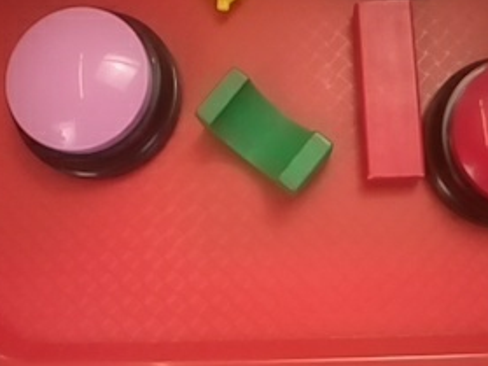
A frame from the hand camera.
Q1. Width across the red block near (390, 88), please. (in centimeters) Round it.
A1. About 3 cm, judging by the image.

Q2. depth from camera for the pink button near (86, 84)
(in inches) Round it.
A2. 10 in, roughly.

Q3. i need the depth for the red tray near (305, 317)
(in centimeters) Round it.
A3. Looks like 29 cm.

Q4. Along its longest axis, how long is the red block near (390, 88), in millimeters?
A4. It's about 90 mm long.

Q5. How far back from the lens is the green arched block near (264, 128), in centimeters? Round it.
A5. Roughly 28 cm from the viewpoint.

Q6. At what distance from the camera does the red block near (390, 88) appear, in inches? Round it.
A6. Somewhere near 11 in.

